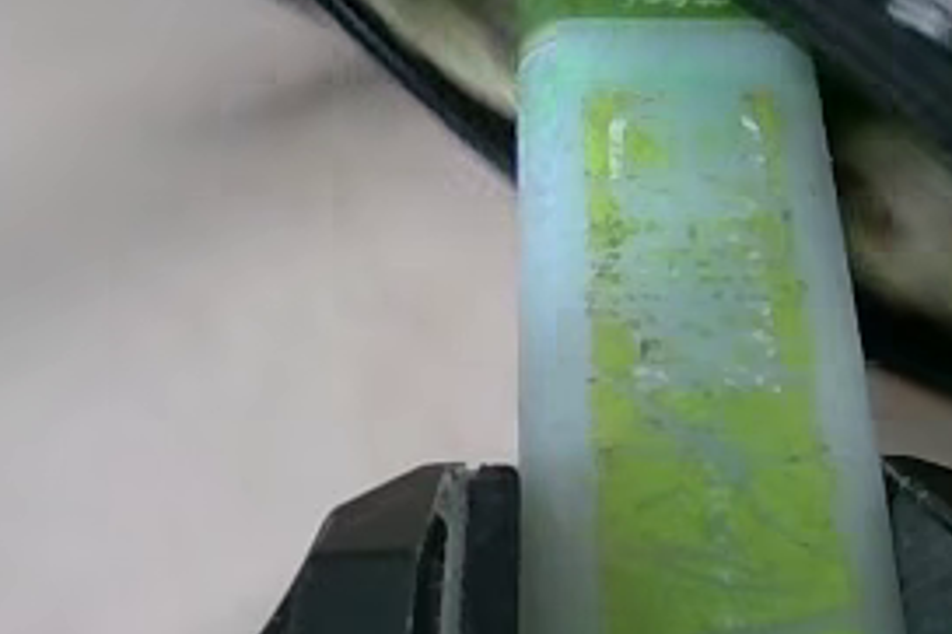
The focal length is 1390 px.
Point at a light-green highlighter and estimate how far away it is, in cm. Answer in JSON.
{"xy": [680, 222], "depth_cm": 10.4}
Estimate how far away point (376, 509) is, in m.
0.086
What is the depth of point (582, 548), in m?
0.086
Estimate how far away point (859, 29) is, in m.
0.122
